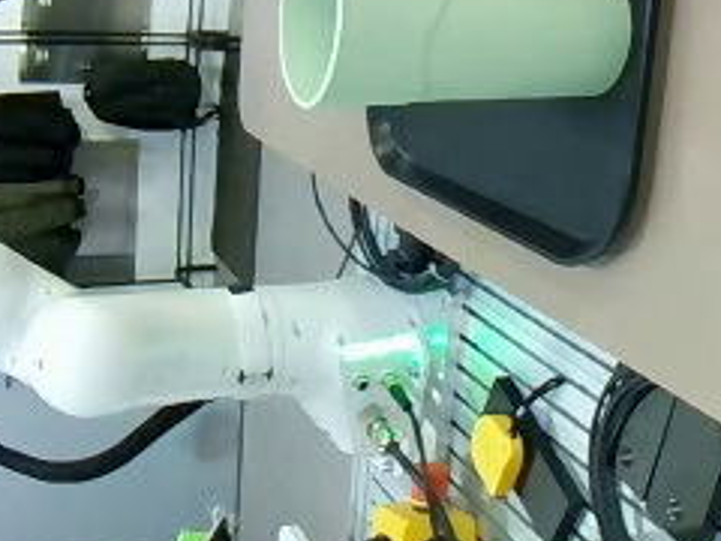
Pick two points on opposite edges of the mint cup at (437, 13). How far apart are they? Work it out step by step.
True size: about 17.3 cm
Edge pixels: (280, 13), (629, 13)
Apparent size = 629 - 280 = 349 px
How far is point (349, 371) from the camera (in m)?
1.044
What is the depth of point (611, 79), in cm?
54.1
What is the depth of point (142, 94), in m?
4.114
